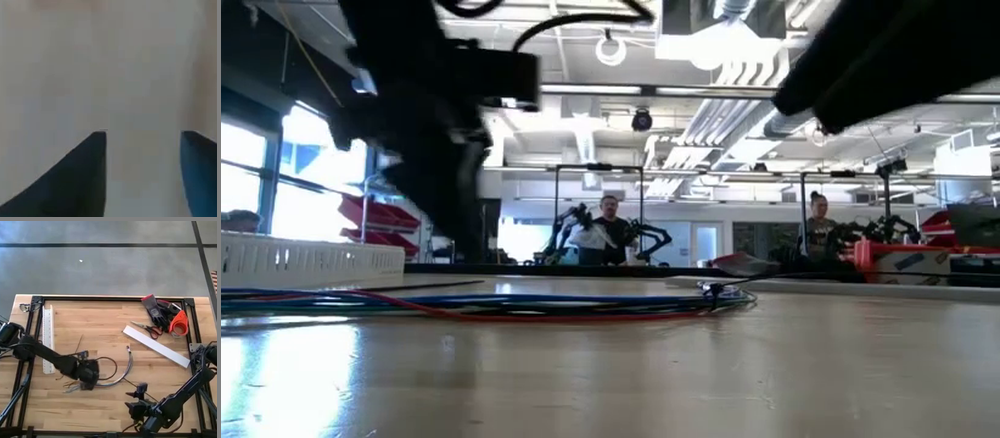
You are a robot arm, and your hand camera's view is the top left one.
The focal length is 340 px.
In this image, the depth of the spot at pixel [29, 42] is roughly 0.150 m.
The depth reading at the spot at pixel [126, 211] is 0.146 m.
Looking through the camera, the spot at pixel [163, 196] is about 0.143 m away.
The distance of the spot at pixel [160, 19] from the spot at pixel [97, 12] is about 0.026 m.
